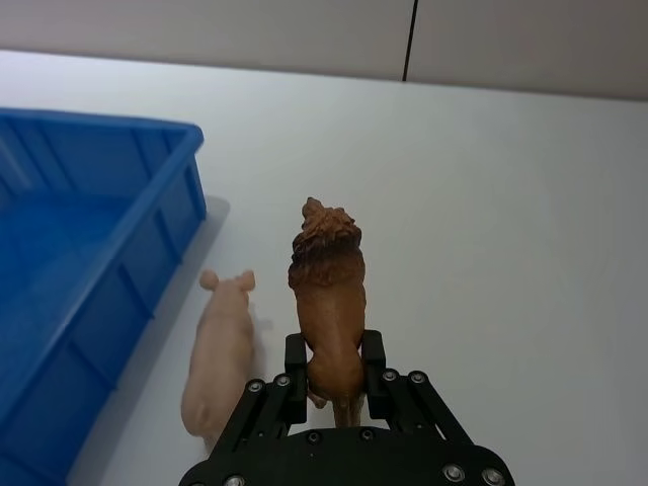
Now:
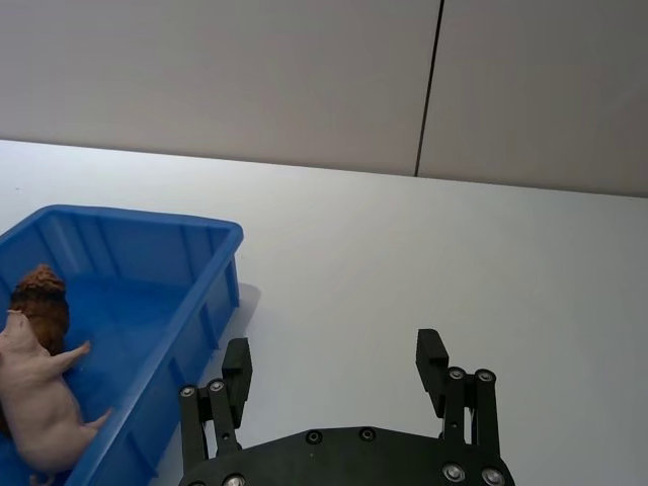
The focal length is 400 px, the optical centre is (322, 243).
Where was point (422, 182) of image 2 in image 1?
[411, 88]
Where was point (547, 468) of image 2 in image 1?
[523, 372]
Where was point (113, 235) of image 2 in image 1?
[60, 143]
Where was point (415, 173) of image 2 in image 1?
[404, 77]
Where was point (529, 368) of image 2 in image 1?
[512, 276]
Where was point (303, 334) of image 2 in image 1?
[274, 247]
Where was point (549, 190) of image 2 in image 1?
[548, 95]
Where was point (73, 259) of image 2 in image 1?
[20, 173]
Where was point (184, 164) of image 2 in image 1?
[148, 72]
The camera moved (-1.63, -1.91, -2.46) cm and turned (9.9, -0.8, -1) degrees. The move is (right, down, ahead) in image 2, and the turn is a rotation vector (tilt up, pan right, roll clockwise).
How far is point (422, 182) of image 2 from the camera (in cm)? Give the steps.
Match in image 1: (411, 88)
Lens distortion: small
With the camera's turn undone = (411, 88) rotated by (-9.9, 0.8, 1) degrees = (414, 164)
Parallax in y = 164 − 182 = -18 px
Pixels from centre = 164 − 243 = -79 px
Depth = (focal length × move down − pixels from centre × move ahead) ÷ parallax = (400 × (-1.91) − (-79) × (-2.46)) ÷ (-18) = (-764 − 194.34) ÷ (-18) = -958.34 ÷ (-18) = 53.2 cm
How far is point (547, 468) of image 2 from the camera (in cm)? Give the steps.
Match in image 1: (523, 372)
Lens distortion: small
With the camera's turn undone = (523, 372) rotated by (-9.9, 0.8, 1) degrees = (543, 459)
Parallax in y = 459 − 468 = -9 px, too small to triangulate
Depth ≈ 23.6 cm
